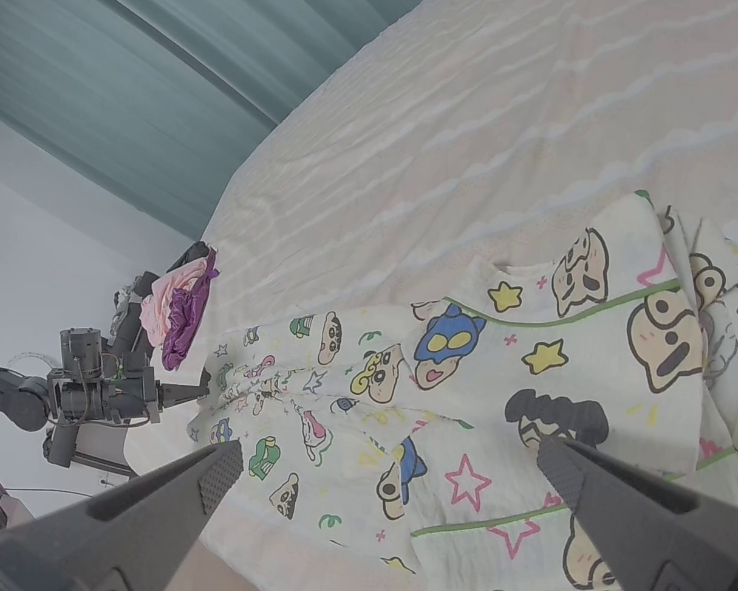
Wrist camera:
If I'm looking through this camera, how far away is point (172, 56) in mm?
1245

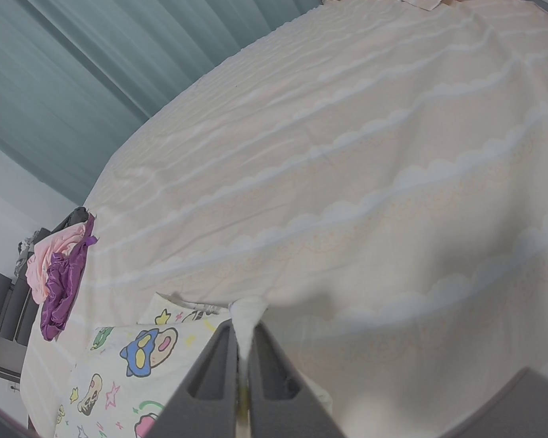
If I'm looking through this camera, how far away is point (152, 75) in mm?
1001

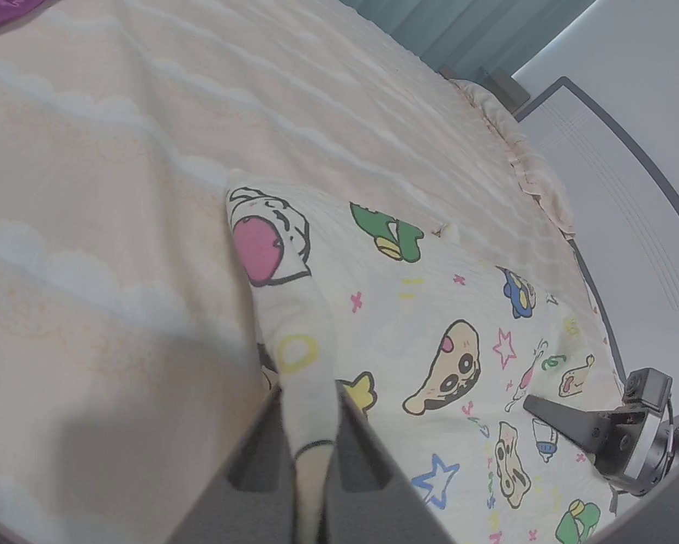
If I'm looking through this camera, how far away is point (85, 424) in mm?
59

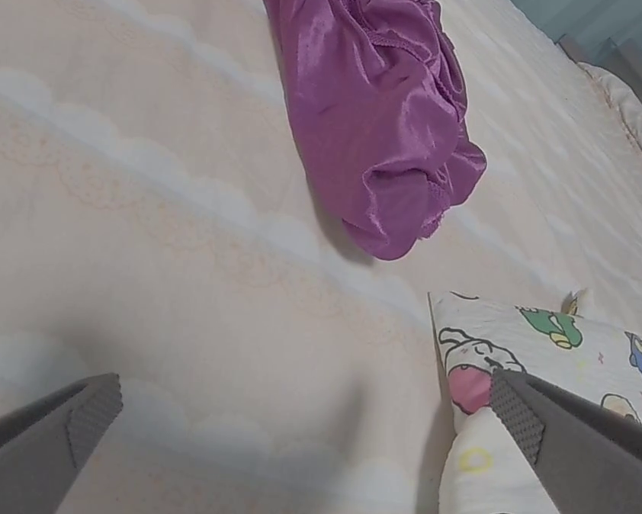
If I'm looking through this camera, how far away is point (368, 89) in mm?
179

